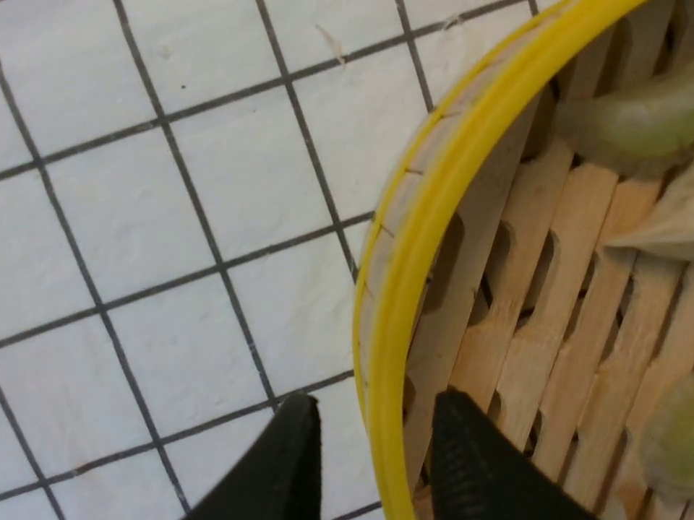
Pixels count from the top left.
(1) which one is more distant point 530,58 or point 285,30
Solution: Point 285,30, I'd say.
(2) Point 45,139 is less than 10 cm from camera, true?
Solution: No
(3) Check whether the distance from the camera to point 332,425 is below 30 cm.
Solution: Yes
(4) Taking depth into account, what's the distance between point 45,139 and point 285,30? In centimetres, please.
Solution: I'd say 8.1 cm.
(5) Say which is more distant from the camera: point 621,27 or point 166,409.
Solution: Looks like point 166,409.
